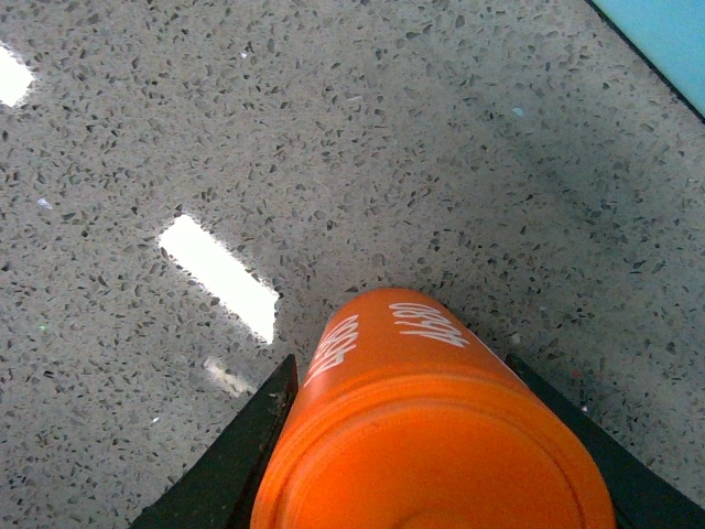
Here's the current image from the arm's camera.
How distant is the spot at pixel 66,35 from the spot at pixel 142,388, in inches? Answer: 4.2 in.
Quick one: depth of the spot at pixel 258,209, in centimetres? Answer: 12.8 cm.
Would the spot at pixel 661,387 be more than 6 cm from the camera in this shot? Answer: Yes.
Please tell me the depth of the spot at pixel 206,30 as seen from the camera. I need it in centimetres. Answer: 12.5 cm.
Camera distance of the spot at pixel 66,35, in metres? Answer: 0.126 m.
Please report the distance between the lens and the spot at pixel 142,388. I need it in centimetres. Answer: 13.3 cm.
